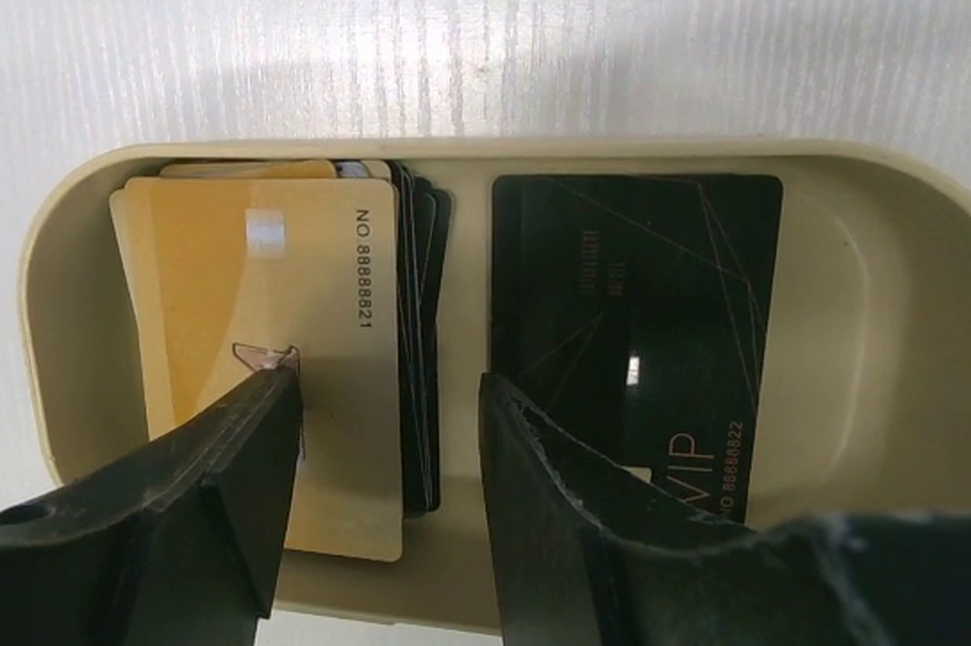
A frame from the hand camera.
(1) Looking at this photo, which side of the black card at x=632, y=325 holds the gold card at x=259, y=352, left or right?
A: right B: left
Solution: B
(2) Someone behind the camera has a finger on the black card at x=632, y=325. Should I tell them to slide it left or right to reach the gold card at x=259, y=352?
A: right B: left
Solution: B
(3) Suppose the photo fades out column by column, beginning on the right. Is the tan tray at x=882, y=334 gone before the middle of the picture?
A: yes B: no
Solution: A
